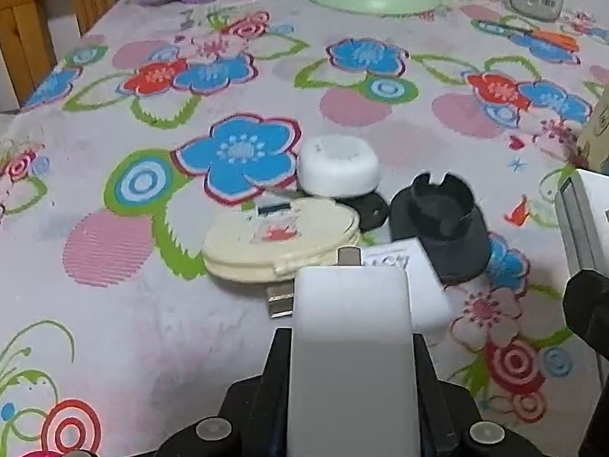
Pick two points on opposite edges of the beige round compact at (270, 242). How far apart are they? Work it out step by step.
Actual size ≈ 6.9 cm
Opposite edges: (202, 253), (358, 229)
Apparent size = √((358 − 202)² + (253 − 229)²) = 158 px
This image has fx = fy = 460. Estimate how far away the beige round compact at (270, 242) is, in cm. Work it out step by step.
Distance from the camera = focal length × actual size / apparent size = 460 × 6.9 / 158 = 20.1 cm
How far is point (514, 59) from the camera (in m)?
0.43
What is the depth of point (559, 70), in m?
0.42
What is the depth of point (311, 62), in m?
0.38
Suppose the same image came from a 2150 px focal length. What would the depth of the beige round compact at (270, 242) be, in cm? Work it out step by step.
Distance from the camera = focal length × actual size / apparent size = 2150 × 6.9 / 158 = 93.9 cm
